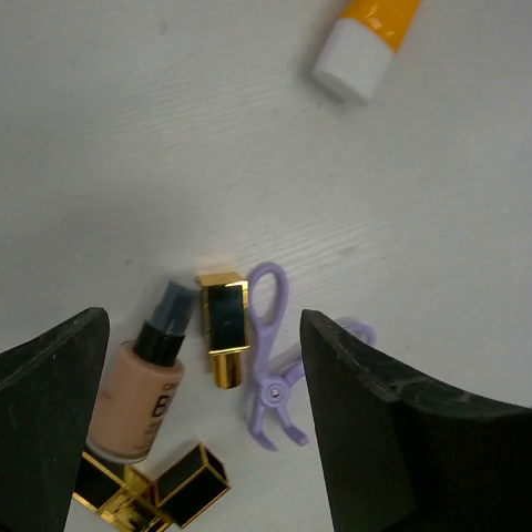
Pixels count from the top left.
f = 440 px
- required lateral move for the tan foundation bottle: left
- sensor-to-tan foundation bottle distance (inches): 8.3
